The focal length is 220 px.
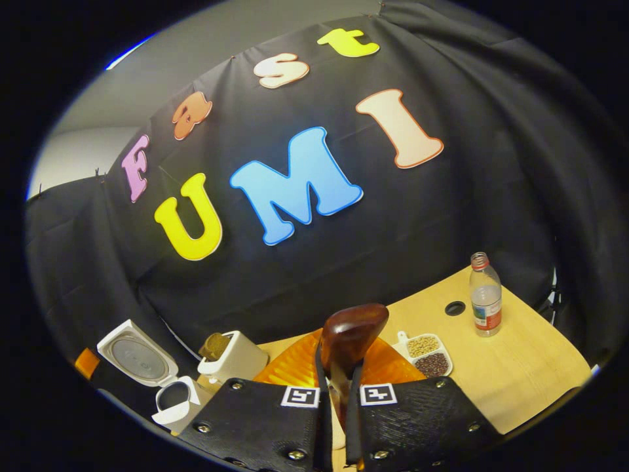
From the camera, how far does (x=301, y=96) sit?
1.804 feet

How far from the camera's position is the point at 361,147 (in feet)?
1.80

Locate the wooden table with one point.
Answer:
(524, 367)

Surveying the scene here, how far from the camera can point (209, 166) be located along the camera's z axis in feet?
2.08

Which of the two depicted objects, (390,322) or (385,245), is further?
(385,245)

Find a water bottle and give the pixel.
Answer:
(483, 295)

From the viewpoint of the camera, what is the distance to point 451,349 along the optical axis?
30.6 centimetres

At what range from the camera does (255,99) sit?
57.5cm

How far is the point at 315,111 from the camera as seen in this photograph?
552mm

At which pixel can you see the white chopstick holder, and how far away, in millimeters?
[237,357], 465 millimeters

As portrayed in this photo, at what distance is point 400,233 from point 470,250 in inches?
10.17

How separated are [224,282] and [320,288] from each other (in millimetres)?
349

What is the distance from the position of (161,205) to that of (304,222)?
0.61 meters

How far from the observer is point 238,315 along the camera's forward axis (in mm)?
721

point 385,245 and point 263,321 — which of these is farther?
point 263,321

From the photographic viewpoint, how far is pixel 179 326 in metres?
0.78

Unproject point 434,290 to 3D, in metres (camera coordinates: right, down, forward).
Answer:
(0.344, 0.180, 0.519)

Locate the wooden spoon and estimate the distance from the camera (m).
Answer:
[350, 331], 0.077 m

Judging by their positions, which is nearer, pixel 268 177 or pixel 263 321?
pixel 268 177

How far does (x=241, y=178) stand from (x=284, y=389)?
66.4cm

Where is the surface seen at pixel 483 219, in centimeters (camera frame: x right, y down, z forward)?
(51.9, -6.3, 49.6)
